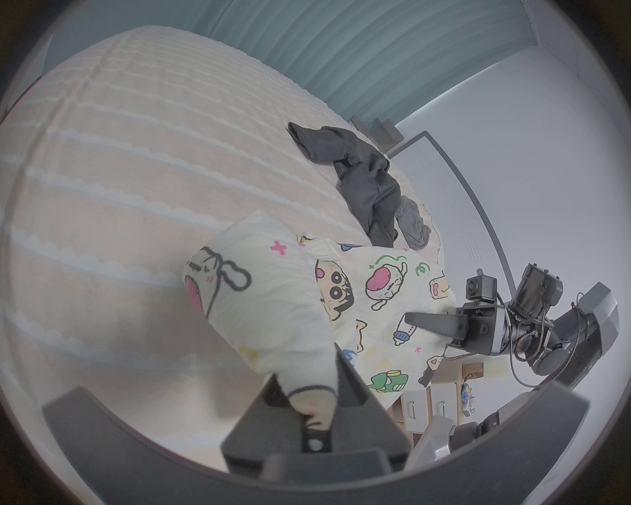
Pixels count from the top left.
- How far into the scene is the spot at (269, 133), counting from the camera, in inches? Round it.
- About 13 inches.
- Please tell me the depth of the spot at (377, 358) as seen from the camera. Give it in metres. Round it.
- I'd estimate 0.19 metres.
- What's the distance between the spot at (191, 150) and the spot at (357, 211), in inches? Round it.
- Somewhere around 15 inches.
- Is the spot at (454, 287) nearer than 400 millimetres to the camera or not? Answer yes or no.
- no
